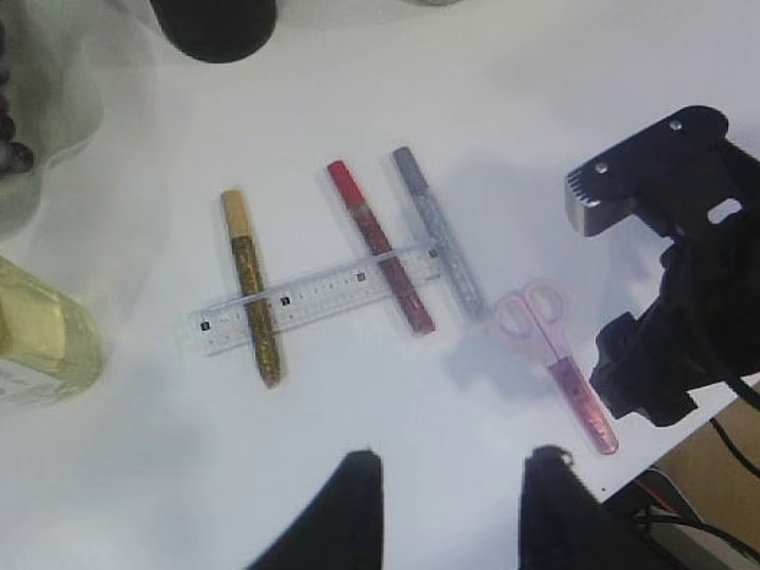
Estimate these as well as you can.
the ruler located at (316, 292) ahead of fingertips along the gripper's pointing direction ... 33.0 cm
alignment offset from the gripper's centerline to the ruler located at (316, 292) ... 8.5 cm left, 7.9 cm down
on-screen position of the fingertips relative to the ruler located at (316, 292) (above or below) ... below
